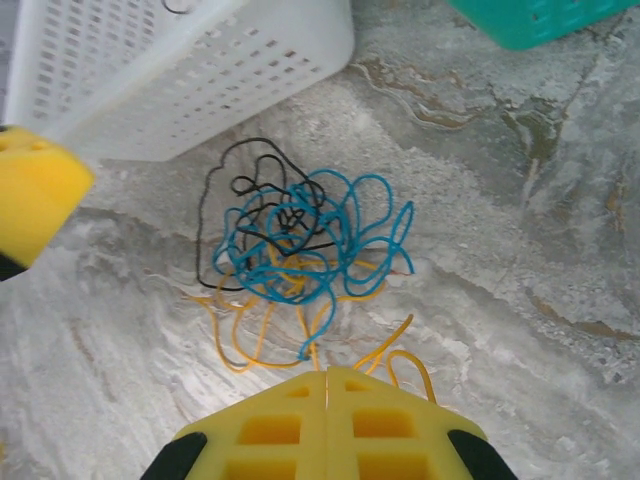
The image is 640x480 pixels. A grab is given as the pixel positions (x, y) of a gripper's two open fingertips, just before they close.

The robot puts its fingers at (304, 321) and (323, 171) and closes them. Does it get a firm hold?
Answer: Yes

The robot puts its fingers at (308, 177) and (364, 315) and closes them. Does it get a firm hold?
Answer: Yes

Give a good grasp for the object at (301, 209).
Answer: [[262, 308], [309, 172]]

